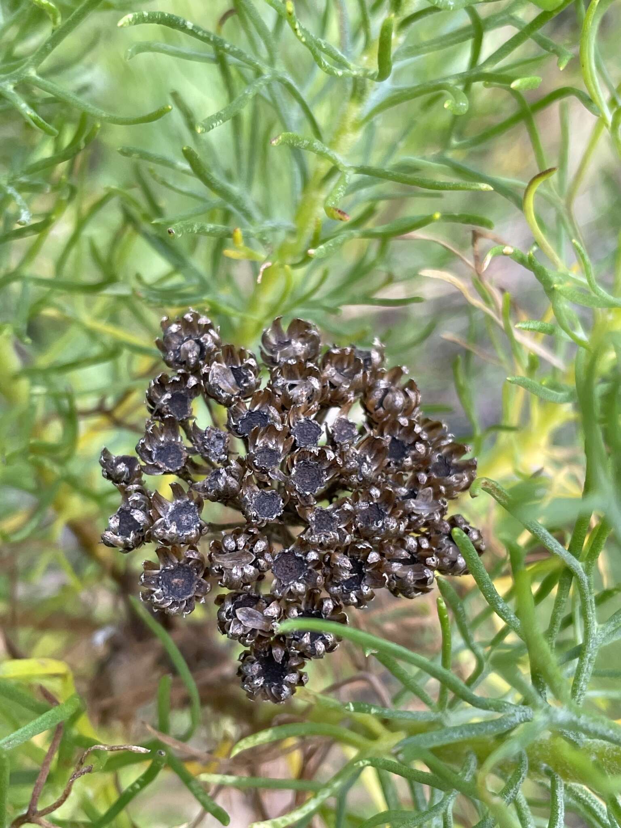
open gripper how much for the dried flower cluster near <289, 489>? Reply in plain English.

Close to 37 mm.

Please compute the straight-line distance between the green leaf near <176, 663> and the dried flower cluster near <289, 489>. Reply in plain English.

approx 29 mm

